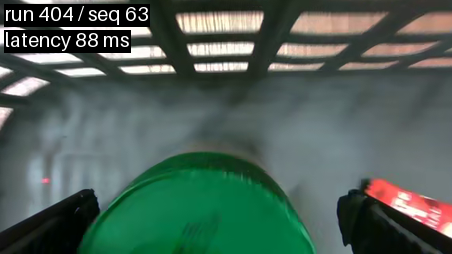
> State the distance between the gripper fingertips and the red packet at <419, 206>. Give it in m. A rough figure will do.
Something like 0.12 m.
